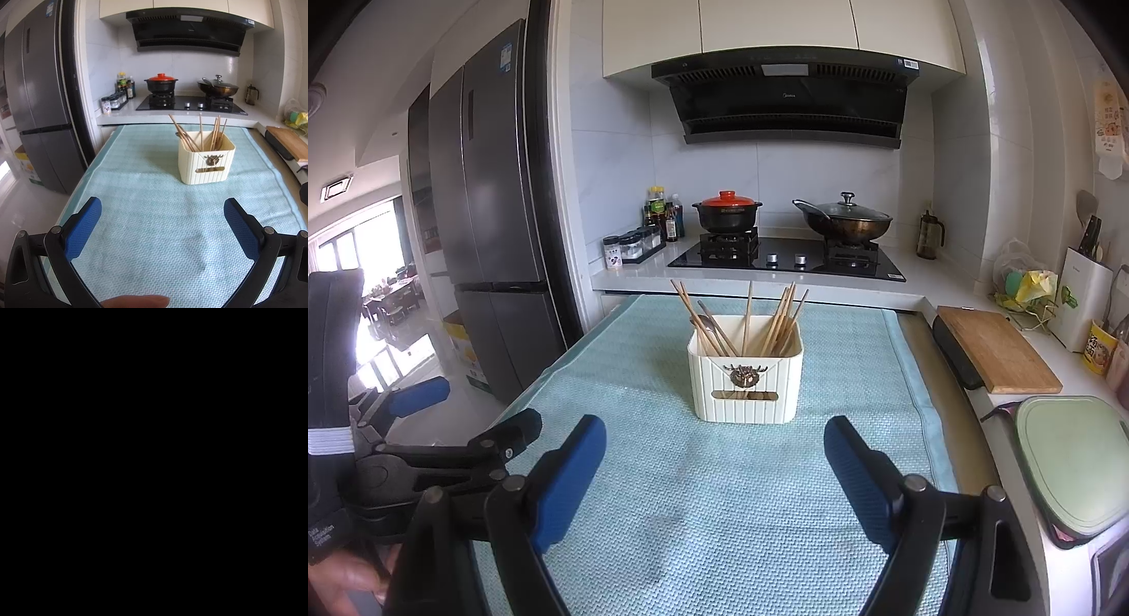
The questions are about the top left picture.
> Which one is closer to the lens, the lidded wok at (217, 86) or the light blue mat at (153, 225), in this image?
The closer one is the light blue mat.
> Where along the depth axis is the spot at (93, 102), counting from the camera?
That's 0.841 m.
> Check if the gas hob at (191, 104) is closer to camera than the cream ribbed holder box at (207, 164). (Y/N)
N.
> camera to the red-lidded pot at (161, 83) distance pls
It's 0.944 m away.
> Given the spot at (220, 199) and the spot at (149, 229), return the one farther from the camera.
The farther one is the spot at (220, 199).
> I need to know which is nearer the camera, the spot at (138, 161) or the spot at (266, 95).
It looks like the spot at (138, 161) is nearer.
